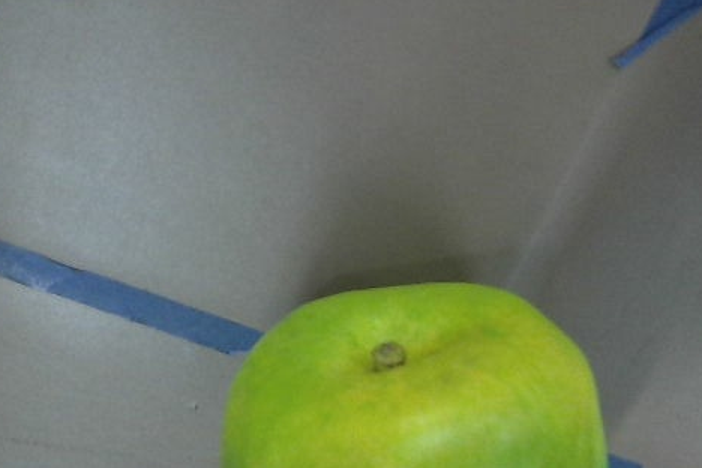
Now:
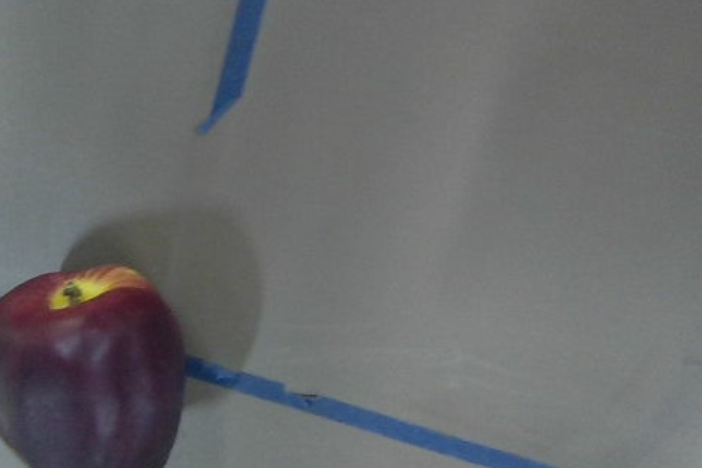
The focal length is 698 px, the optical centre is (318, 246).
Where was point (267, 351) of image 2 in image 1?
[632, 418]
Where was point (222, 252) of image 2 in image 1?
[598, 266]
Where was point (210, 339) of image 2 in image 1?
hidden
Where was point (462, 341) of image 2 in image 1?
out of view
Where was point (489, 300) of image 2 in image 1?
out of view
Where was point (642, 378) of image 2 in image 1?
out of view
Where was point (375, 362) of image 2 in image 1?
out of view
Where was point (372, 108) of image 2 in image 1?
out of view
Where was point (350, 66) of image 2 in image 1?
out of view
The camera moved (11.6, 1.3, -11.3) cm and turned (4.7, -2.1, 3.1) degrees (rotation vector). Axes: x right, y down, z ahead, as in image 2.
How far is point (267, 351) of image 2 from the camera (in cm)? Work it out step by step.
Same point in image 1: (632, 418)
Lens distortion: small
With the camera's turn undone = (632, 418) rotated by (-4.7, 2.1, -3.1) degrees = (682, 465)
Parallax in x = 682 − 267 = 415 px
Pixels from centre = 682 − 318 = 364 px
Depth = (focal length × move right − pixels from centre × move ahead) ÷ parallax = (698 × 11.6 − 364 × (-11.3)) ÷ 415 = (8096.8 − (-4113.2)) ÷ 415 = 12210 ÷ 415 = 29.4 cm
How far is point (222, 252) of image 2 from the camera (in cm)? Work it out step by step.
Same point in image 1: (598, 266)
Lens distortion: small
With the camera's turn undone = (598, 266) rotated by (-4.7, 2.1, -3.1) degrees = (632, 308)
Parallax in x = 632 − 222 = 410 px
Pixels from centre = 632 − 318 = 314 px
Depth = (focal length × move right − pixels from centre × move ahead) ÷ parallax = (698 × 11.6 − 314 × (-11.3)) ÷ 410 = (8096.8 − (-3548.2)) ÷ 410 = 11645 ÷ 410 = 28.4 cm
